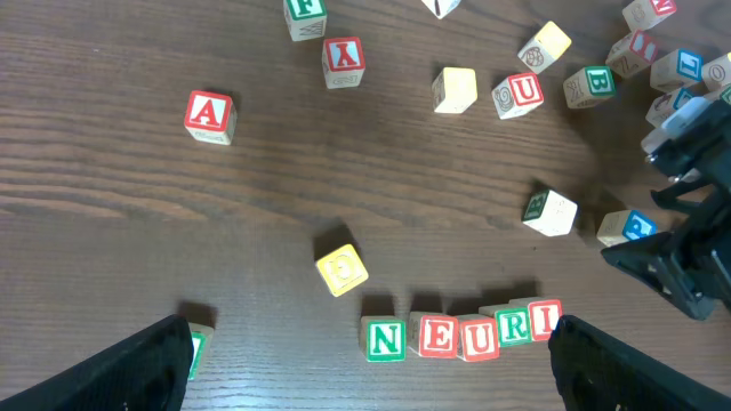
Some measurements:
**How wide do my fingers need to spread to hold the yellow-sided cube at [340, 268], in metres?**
0.030 m

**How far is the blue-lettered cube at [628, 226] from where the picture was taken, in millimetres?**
331 mm

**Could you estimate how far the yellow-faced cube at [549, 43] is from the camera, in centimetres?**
34.7 cm

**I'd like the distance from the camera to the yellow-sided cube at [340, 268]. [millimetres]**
278 mm

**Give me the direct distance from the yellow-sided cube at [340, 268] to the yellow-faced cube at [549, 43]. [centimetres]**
28.6 cm

